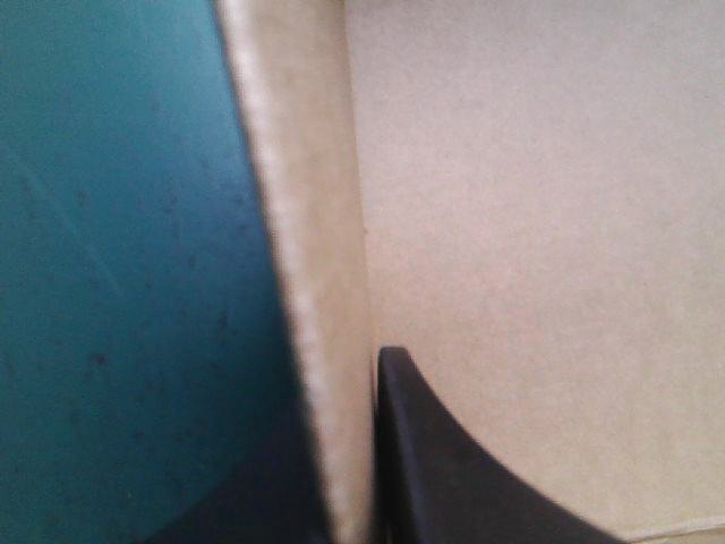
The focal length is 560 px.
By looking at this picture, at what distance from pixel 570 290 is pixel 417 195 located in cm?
5.8

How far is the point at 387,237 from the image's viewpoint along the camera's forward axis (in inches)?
6.93

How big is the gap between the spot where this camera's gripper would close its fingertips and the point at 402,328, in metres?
0.058

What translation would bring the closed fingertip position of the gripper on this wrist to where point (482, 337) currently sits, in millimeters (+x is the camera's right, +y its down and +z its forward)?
(38, -2, 58)

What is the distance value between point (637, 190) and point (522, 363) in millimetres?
66

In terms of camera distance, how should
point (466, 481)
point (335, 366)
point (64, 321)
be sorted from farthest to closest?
point (64, 321)
point (335, 366)
point (466, 481)

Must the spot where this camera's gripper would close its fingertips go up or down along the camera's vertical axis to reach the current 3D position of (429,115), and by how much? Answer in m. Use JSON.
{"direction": "up", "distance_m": 0.072}

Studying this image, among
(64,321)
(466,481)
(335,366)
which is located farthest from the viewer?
(64,321)

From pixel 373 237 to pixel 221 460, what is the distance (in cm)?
8.5

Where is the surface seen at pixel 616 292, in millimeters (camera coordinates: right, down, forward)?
(83, 16, 181)

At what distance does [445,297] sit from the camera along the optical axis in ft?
0.583

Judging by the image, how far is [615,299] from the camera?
0.593 feet

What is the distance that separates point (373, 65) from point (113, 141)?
83mm

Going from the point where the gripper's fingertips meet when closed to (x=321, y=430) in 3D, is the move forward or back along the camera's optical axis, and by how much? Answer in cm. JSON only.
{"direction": "back", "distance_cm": 3.5}

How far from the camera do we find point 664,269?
7.11 inches

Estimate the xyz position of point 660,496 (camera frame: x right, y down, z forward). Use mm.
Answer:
(97, 81, 182)

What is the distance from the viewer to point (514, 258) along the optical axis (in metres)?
0.179

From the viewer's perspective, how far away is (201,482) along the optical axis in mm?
176

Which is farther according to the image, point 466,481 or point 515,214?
point 515,214

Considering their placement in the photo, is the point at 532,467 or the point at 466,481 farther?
the point at 532,467

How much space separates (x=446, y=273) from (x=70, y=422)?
0.124 m

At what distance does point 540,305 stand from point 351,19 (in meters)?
0.108

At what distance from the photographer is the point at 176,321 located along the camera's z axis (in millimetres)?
173

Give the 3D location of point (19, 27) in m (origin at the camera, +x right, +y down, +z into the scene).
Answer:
(-0.103, -0.066, 0.172)

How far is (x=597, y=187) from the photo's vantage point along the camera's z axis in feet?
0.590

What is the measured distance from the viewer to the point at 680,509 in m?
0.182

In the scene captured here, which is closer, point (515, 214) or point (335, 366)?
point (335, 366)
